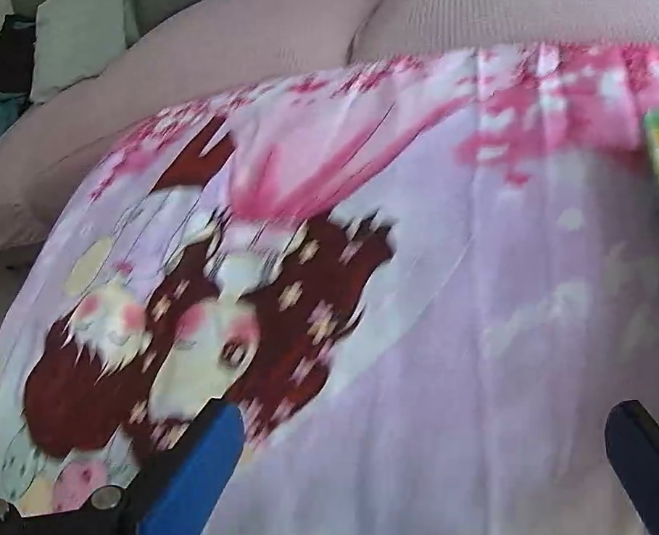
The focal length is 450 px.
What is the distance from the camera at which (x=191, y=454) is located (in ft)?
0.30

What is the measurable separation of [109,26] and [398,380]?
127.3 centimetres

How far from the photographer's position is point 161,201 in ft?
1.21

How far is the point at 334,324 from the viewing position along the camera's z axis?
0.783ft

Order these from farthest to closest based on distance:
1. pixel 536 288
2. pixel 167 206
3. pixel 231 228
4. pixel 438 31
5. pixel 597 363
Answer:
pixel 438 31 > pixel 167 206 > pixel 231 228 > pixel 536 288 > pixel 597 363

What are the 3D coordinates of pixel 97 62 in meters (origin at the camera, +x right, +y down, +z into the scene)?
(-0.673, -0.555, 1.026)

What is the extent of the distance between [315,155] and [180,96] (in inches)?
13.86

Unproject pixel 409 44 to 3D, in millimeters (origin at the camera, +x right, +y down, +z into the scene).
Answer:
(76, -240, 430)

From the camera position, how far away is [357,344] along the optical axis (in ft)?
0.74

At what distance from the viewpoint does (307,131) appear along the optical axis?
14.05 inches

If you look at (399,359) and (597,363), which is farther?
(399,359)

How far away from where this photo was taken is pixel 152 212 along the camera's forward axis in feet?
1.19

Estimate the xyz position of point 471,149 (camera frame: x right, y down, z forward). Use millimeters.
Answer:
(92, -79, 277)

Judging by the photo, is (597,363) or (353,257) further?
(353,257)

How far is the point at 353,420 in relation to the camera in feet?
0.67

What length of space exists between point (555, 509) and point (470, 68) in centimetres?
33.5

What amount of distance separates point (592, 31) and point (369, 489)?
1.393ft

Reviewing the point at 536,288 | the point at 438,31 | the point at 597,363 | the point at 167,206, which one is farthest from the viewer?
the point at 438,31

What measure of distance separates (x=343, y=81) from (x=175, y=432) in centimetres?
32.4

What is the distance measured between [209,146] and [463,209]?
0.830ft

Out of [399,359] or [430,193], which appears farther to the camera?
[430,193]

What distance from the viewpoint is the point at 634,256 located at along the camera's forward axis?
0.19 meters

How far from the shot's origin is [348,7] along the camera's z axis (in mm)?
591
